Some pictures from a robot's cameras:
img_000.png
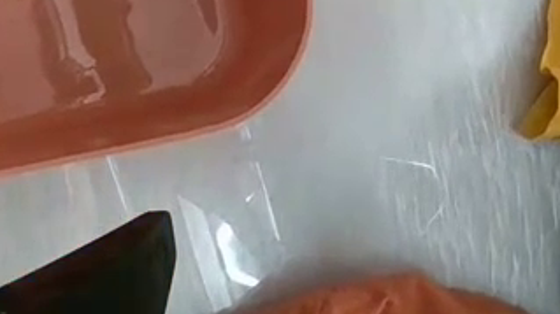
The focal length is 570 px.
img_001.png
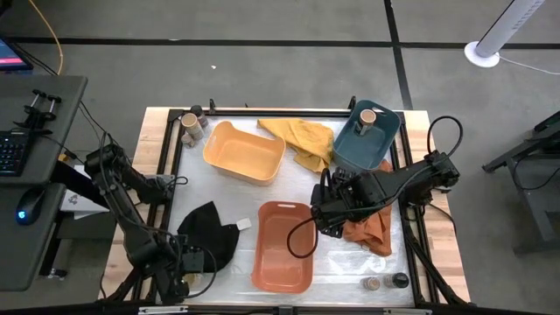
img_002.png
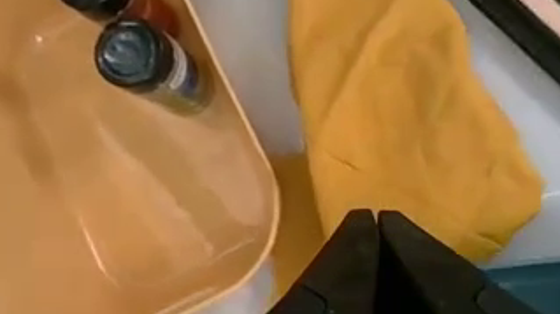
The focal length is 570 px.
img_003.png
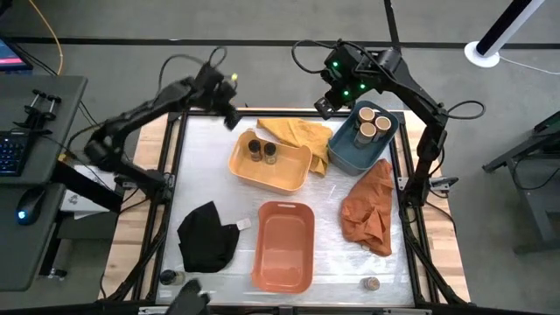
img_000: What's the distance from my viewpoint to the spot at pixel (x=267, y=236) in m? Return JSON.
{"value_m": 0.344}

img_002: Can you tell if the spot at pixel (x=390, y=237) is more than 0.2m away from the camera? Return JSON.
{"value": false}

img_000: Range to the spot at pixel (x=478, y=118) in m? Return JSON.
{"value_m": 0.357}

